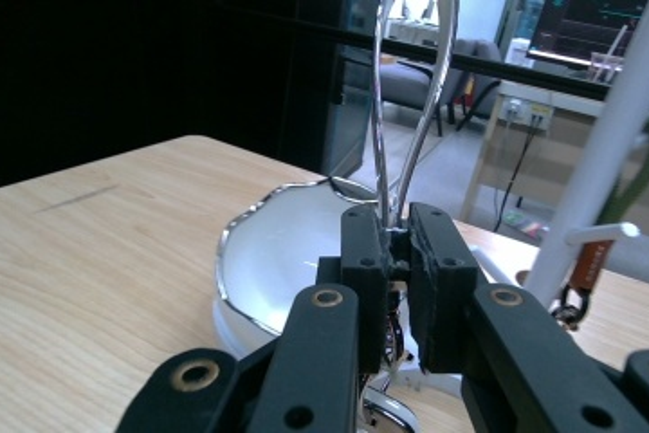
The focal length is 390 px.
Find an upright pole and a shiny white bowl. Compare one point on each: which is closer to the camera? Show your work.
Upright pole: pixel (619, 134), depth: about 19.0 cm
Shiny white bowl: pixel (283, 251), depth: about 30.4 cm
Compare the depths: 19.0 < 30.4
Closer: upright pole
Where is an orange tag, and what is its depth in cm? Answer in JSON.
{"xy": [592, 266], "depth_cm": 21.8}
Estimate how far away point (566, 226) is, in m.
0.216
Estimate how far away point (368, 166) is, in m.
2.397
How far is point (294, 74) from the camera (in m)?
1.359
